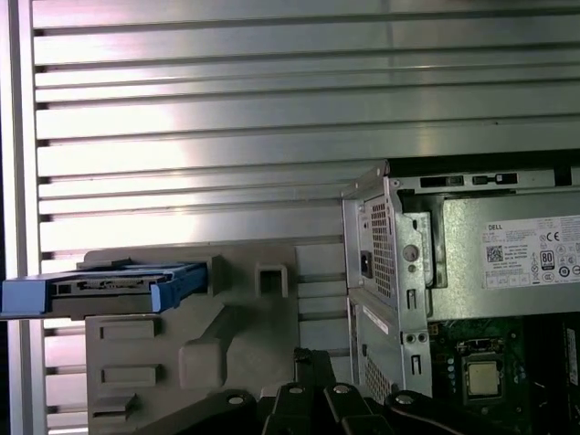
**Question:** Please report the distance between the lens and the disk near (109, 290). Use mm.
**Answer:** 223 millimeters

**Question:** Estimate the true distance between the disk near (109, 290) and the spot at pixel (452, 246). Use mm.
**Answer:** 216 millimeters

**Question:** How far from the camera would you say the spot at pixel (349, 155) is? Use mm.
**Answer:** 388 millimeters

**Question:** The spot at pixel (461, 313) is how far from the camera? Use mm.
**Answer:** 223 millimeters

**Question:** What distance is there between the spot at pixel (461, 313) and the spot at pixel (539, 161)? Use mm.
**Answer:** 104 millimeters

**Question:** How far back from the lens is the spot at pixel (539, 161)? Use mm.
**Answer:** 217 millimeters

**Question:** Between the spot at pixel (434, 292) and the spot at pixel (349, 155), what's the distance? Use mm.
**Answer:** 202 millimeters

